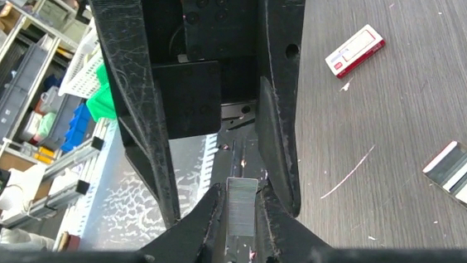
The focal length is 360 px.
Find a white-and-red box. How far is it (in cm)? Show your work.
Location: (364, 43)
Edge pixels: (331, 69), (377, 33)
Apparent size = sqrt((377 - 331)^2 + (69 - 33)^2) = 58 px
Physical size ≈ 6.8 cm
Depth = focal length * physical size / apparent size = 360 * 6.8 / 58 = 42.2 cm
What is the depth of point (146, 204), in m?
0.61
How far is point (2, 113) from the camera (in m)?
3.51
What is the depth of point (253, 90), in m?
0.22
